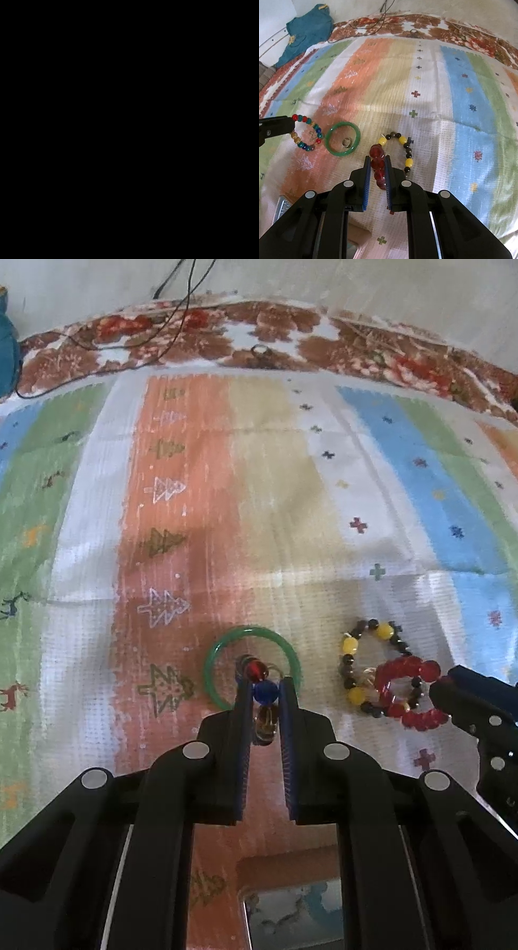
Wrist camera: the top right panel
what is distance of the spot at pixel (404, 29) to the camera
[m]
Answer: 0.489 m
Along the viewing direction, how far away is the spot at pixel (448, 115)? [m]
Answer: 0.234 m
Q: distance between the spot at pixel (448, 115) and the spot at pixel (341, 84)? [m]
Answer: 0.280 m
